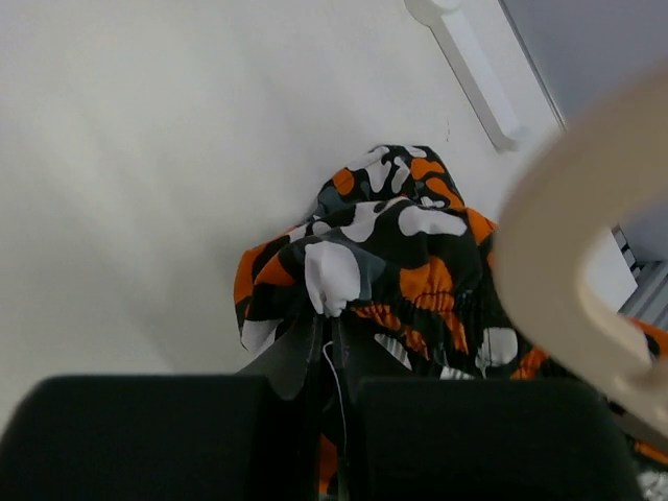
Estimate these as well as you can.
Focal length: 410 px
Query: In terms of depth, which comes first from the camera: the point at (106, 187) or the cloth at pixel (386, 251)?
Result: cloth at pixel (386, 251)
